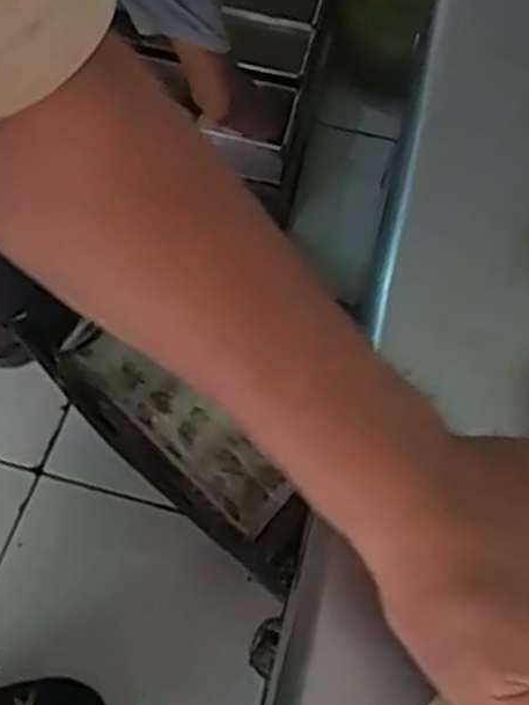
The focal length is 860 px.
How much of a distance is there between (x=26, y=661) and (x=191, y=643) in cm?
21.6

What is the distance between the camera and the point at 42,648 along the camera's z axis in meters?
1.234

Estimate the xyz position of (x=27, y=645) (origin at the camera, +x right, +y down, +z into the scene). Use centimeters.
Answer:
(-31.4, 38.2, 123.3)

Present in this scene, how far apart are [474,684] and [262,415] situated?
4.36 inches

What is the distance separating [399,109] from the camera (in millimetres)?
1698

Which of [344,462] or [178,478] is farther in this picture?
[178,478]

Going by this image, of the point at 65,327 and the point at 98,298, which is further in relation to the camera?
the point at 65,327

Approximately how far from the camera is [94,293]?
0.991 feet

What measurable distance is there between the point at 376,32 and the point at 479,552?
4.999 ft

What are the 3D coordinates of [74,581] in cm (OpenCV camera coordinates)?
(-26.7, 31.7, 129.5)

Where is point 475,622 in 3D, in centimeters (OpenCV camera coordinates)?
(6.9, 8.7, 29.4)

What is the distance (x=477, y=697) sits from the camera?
0.296 meters

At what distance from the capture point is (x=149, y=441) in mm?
1303

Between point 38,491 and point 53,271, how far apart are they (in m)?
1.113

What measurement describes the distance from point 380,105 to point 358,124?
0.219 ft

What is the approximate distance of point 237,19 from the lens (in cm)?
149.9

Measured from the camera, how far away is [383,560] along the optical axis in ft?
1.014

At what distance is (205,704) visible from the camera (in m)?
1.209

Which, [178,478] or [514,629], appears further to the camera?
[178,478]

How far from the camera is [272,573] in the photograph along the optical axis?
121.7cm
